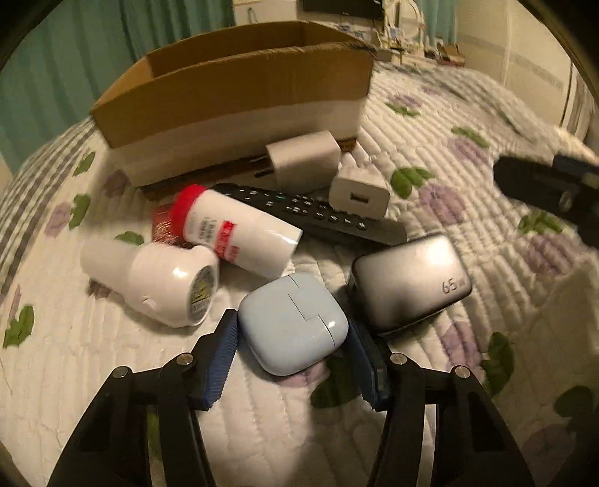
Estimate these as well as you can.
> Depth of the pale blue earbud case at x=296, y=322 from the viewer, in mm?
About 103 mm
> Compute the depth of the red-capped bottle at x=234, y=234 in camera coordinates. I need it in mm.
About 124 mm
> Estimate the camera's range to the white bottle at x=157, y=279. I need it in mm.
About 98 mm
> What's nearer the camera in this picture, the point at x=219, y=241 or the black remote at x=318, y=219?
The point at x=219, y=241
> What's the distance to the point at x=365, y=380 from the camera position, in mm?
About 78 mm
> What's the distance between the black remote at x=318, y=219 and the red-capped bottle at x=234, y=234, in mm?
About 55 mm
